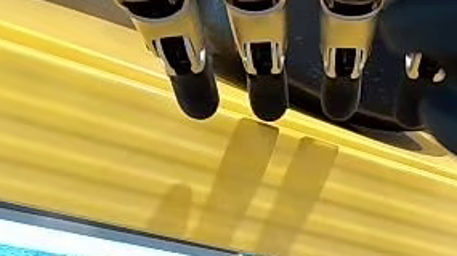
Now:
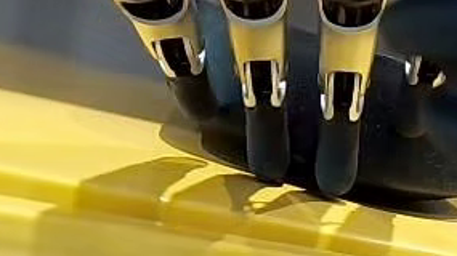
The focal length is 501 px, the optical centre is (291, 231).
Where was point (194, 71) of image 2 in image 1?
on the gripper
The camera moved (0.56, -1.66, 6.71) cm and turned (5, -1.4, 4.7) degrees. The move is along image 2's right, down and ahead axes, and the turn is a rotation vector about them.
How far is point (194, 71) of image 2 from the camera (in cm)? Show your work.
In image 1: it moves with the camera, so can't triangulate
Depth ≈ 15.3 cm
